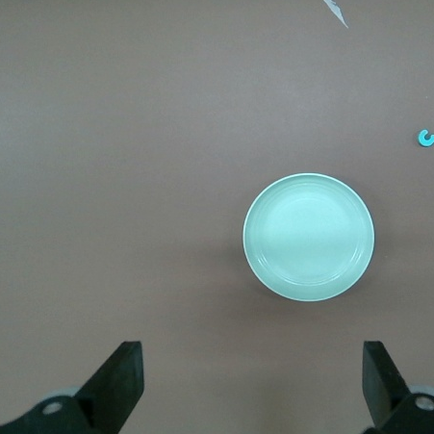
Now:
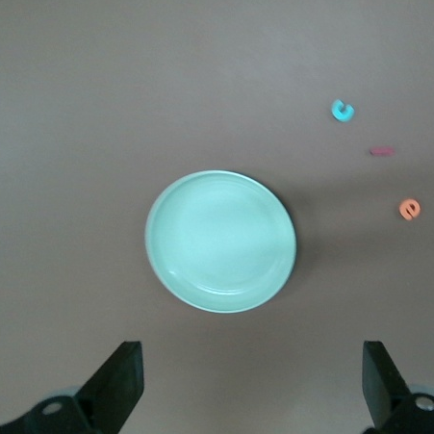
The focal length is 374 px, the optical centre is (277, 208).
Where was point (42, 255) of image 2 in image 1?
[142, 231]
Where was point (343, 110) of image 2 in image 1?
[427, 137]
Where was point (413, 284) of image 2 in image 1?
out of view
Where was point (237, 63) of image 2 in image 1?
[344, 88]
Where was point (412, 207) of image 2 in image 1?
out of view
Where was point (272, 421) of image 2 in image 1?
[322, 412]
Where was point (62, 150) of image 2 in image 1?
[180, 141]
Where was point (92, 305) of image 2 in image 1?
[177, 282]
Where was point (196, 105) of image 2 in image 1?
[304, 118]
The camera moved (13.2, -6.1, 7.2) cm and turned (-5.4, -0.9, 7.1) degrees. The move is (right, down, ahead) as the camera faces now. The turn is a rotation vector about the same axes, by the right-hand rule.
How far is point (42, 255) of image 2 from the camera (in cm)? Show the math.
Same point in image 1: (142, 231)
Lens distortion: small
With the camera's turn undone = (142, 231) rotated by (5.4, 0.9, -7.1) degrees = (151, 212)
Parallax in x = 151 - 42 = 109 px
Pixels from centre = 151 - 277 = -126 px
Depth = (focal length × move right - pixels from centre × move ahead) / parallax = (374 × 13.2 - (-126) × 7.2) / 109 = (4936.8 - (-907.2)) / 109 = 5844 / 109 = 53.6 cm
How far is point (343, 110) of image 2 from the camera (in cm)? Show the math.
Same point in image 1: (427, 137)
Lens distortion: small
With the camera's turn undone = (427, 137) rotated by (5.4, 0.9, -7.1) degrees = (425, 80)
Parallax in x = 425 - 343 = 82 px
Pixels from centre = 425 - 277 = 148 px
Depth = (focal length × move right - pixels from centre × move ahead) / parallax = (374 × 13.2 - 148 × 7.2) / 82 = (4936.8 - 1065.6) / 82 = 3871.2 / 82 = 47.2 cm
